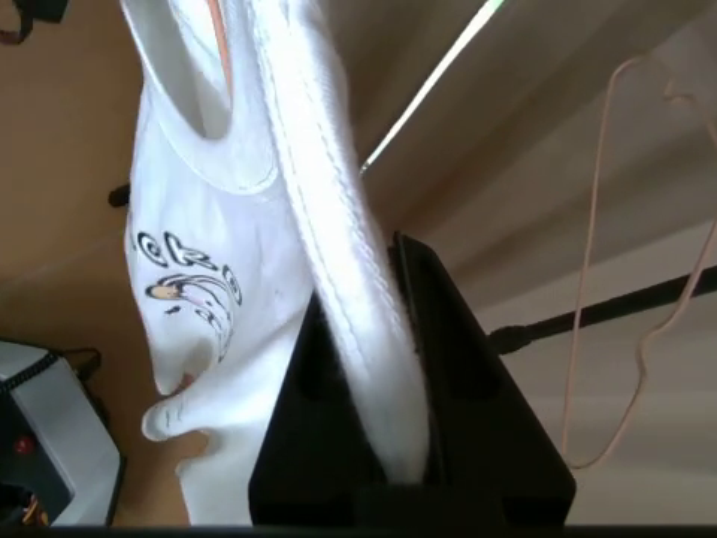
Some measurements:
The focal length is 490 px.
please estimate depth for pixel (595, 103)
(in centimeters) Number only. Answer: 64.6
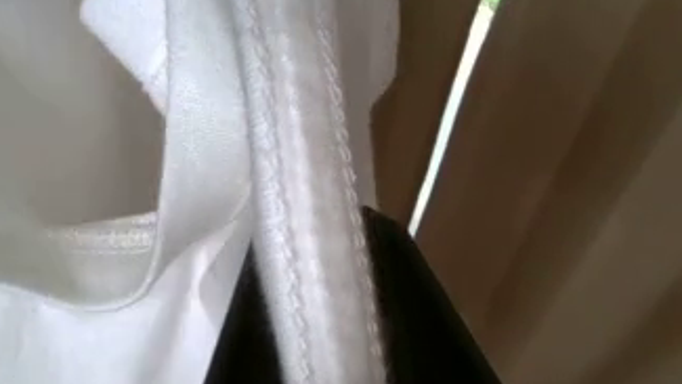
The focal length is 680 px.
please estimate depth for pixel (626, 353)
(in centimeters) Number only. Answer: 92.6
